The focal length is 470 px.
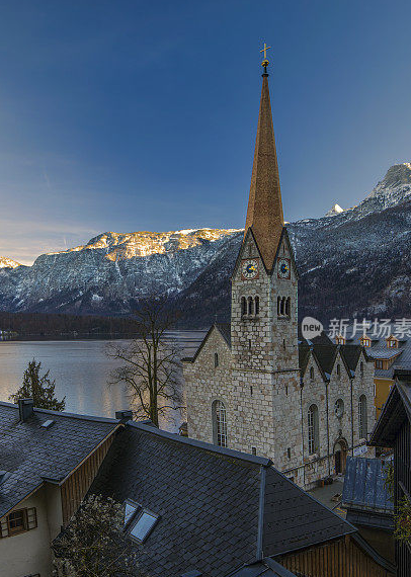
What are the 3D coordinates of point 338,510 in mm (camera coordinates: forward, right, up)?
(22189, 6438, -10787)

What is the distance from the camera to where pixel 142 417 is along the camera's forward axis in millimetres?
32756

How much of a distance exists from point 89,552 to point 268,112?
917 inches

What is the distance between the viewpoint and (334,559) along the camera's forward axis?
1064 cm

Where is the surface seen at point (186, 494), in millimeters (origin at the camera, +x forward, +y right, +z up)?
(11283, -465, -5150)

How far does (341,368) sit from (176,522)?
837 inches

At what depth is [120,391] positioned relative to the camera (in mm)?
57537

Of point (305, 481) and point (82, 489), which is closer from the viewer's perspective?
point (82, 489)

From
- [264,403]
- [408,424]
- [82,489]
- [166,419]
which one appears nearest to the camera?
[408,424]

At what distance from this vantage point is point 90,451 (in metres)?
13.6

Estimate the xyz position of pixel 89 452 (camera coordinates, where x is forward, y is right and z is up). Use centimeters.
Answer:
(1354, -348, -495)

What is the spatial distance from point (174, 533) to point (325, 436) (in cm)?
1957

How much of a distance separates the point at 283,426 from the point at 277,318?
5.81m

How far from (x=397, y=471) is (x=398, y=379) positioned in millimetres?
1951

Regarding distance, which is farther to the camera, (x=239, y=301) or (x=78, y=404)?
(x=78, y=404)

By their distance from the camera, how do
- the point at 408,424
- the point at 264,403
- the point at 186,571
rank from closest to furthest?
the point at 408,424, the point at 186,571, the point at 264,403

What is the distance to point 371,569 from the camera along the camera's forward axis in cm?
1147

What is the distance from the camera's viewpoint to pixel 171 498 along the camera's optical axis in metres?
11.4

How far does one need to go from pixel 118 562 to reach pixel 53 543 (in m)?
4.15

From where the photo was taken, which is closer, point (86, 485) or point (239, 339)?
point (86, 485)

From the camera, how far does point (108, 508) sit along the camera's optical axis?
1067 cm

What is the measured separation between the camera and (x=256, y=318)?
25.4m

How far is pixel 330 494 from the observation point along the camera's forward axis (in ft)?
84.2
